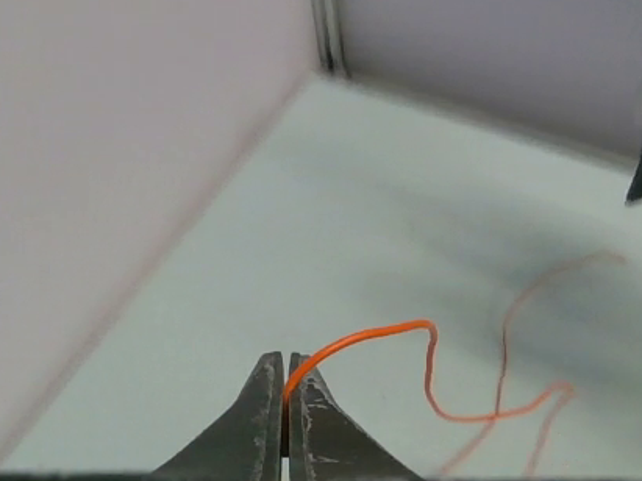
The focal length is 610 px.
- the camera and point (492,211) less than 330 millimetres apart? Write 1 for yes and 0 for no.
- 0
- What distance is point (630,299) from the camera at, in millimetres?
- Looks like 623 millimetres.
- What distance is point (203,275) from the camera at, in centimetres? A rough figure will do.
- 70 centimetres, roughly.
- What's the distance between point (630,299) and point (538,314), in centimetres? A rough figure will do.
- About 9 centimetres apart.
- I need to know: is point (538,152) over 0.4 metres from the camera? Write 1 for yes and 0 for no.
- 1
